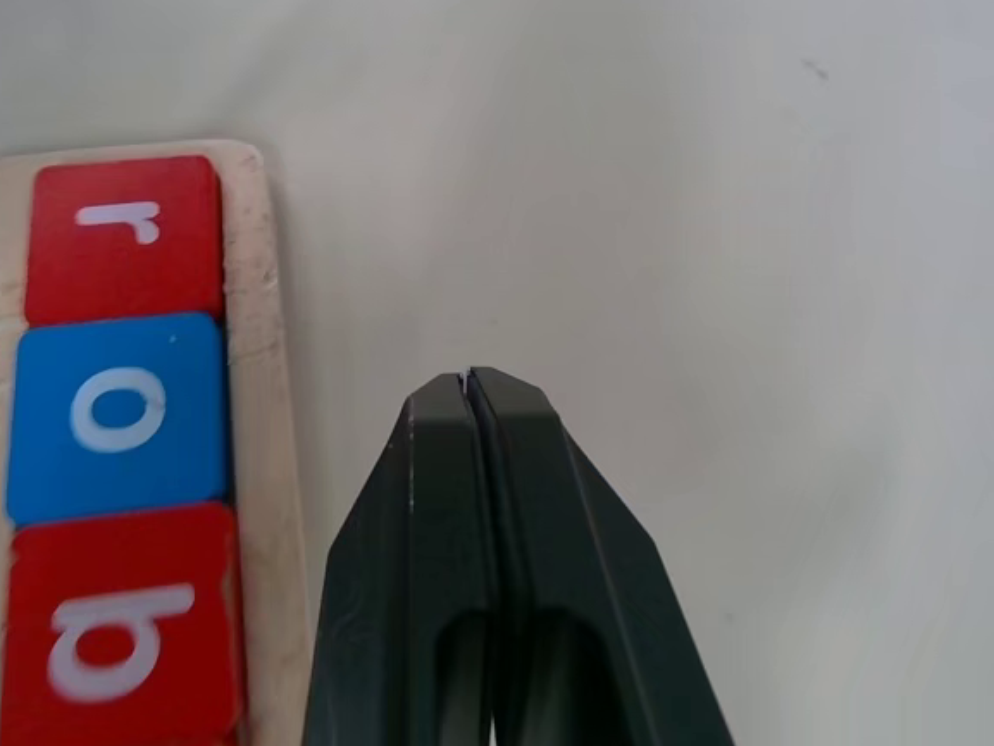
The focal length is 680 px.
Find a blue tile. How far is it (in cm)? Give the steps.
Pixel: (119, 428)
Edges: (12, 427), (224, 408)
Apparent size = √((224 − 12)² + (427 − 408)²) = 213 px
Physical size ≈ 3.1 cm
Depth = focal length × physical size / apparent size = 680 × 3.1 / 213 = 9.9 cm
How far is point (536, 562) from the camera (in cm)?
6.1
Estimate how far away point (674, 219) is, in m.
0.140
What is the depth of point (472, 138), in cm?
14.0
